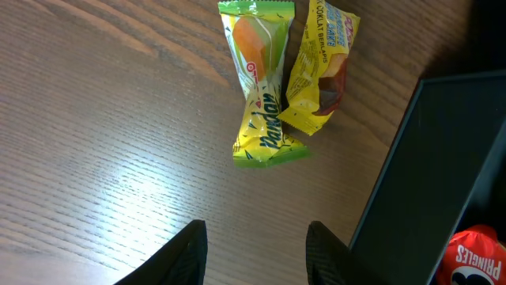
Query: Robot, how far are your fingertips from the yellow packet @ column 315, row 91? In meters, please.
Result: The yellow packet @ column 315, row 91 is located 0.119 m from the end effector's fingertips.
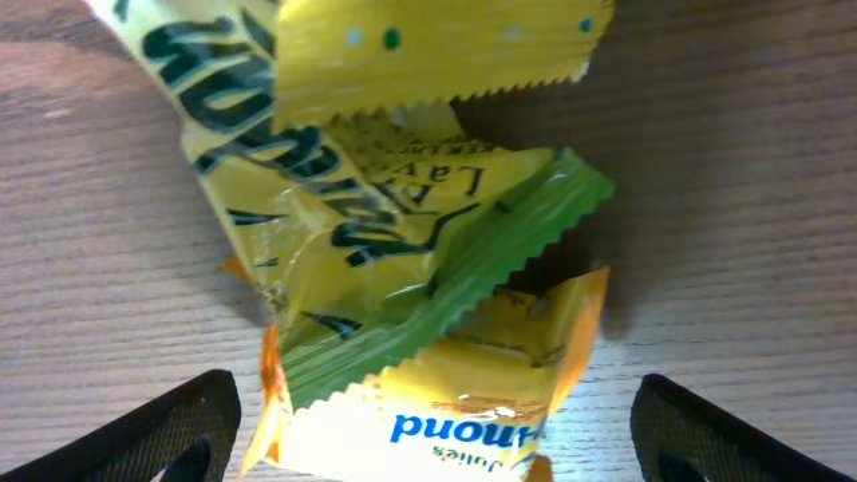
Query: Robot, how far are your fingertips from the green packet @ column 384, row 214? In meters, please.
Result: The green packet @ column 384, row 214 is located 0.055 m from the end effector's fingertips.
